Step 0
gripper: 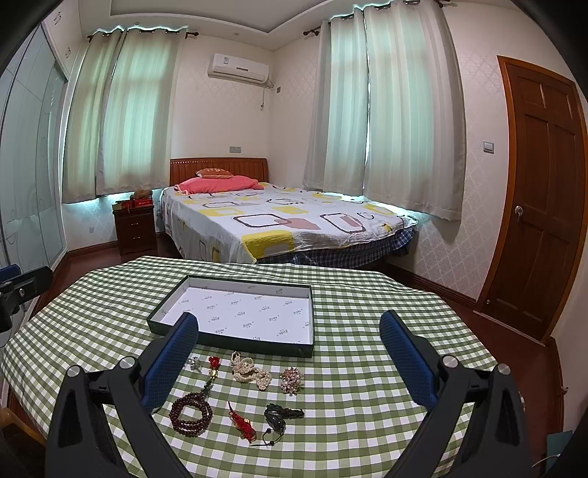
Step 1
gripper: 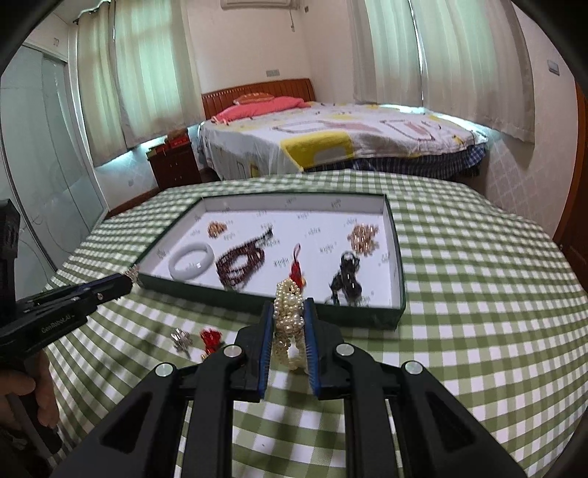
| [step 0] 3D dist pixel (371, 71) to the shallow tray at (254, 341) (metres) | 2.26 |
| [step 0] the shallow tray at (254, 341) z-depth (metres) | 0.36 |
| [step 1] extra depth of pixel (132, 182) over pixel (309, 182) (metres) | 1.52 |
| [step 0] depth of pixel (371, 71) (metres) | 1.44 |
